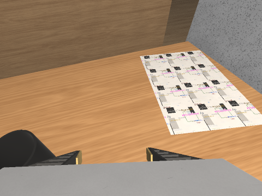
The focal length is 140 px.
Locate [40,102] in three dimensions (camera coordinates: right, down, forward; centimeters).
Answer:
(-23.5, 1.2, 34.1)

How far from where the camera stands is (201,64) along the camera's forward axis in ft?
1.53

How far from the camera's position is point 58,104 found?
340mm

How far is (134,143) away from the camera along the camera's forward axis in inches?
11.13

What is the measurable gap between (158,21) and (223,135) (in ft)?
1.84

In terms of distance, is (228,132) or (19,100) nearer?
(228,132)

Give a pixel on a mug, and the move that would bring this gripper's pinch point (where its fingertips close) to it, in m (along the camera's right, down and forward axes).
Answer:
(12,153), offset (-0.172, 0.030, 0.059)

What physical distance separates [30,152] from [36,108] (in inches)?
5.11

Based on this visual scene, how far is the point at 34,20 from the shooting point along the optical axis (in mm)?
475

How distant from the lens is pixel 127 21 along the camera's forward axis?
614mm

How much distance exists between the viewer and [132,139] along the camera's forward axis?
0.29 m

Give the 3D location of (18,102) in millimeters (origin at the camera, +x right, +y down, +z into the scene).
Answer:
(-294, 12, 338)

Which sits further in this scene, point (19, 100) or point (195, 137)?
point (19, 100)

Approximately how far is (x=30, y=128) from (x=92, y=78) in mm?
203

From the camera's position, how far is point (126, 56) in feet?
1.61

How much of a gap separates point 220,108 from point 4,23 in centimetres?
71.1

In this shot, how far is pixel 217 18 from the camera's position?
0.44 m
